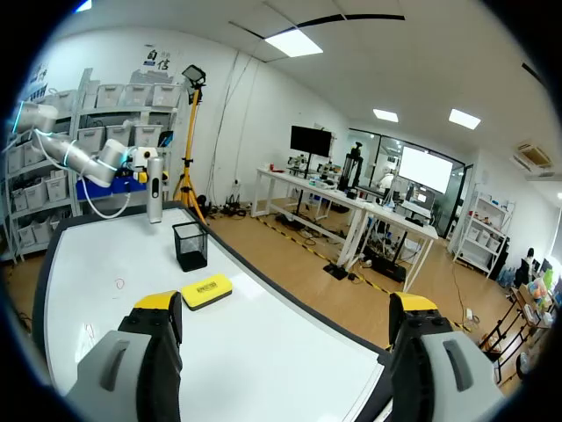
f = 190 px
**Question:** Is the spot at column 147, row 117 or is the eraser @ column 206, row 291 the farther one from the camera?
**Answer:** spot at column 147, row 117

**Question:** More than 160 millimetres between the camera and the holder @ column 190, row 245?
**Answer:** Yes.

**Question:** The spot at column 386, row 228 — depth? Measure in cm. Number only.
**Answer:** 257.8

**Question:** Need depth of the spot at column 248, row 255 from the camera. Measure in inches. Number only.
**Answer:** 73.6

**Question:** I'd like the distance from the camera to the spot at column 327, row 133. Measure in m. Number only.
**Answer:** 2.193

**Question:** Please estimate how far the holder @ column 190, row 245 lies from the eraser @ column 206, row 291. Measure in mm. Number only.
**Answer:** 118

